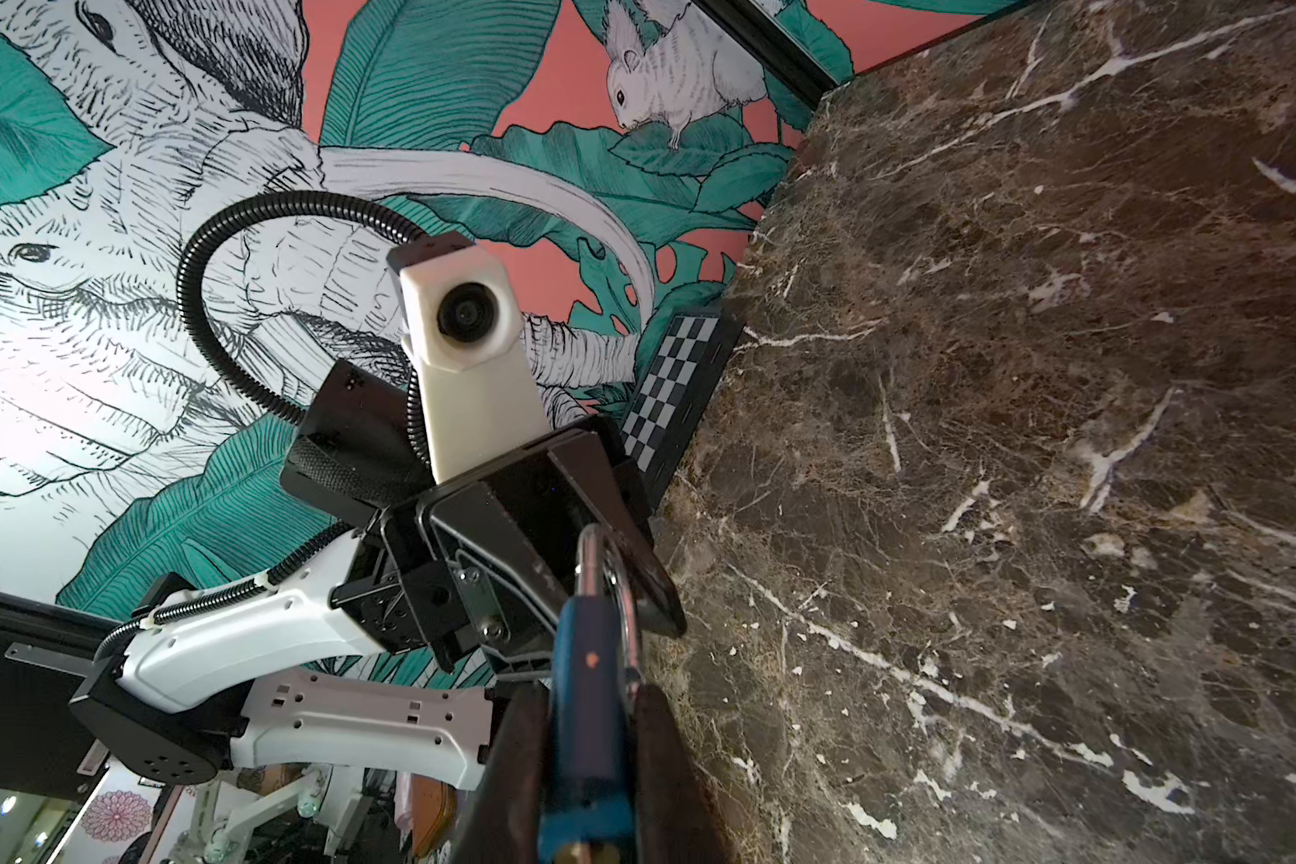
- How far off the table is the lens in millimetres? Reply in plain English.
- The lens's height over the table is 343 mm.
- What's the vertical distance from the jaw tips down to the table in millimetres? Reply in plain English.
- To bring its tips level with the table, the hand must descend 291 mm.
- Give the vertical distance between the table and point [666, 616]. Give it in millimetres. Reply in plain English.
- Measured up from the table, point [666, 616] is at 256 mm.
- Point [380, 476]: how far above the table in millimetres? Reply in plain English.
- Point [380, 476] is 327 mm above the table.
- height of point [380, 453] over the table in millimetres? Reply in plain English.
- Measured up from the table, point [380, 453] is at 332 mm.
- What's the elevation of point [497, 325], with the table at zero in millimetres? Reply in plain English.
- Measured up from the table, point [497, 325] is at 318 mm.
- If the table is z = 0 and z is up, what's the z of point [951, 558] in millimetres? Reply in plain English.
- Measured up from the table, point [951, 558] is at 0 mm.
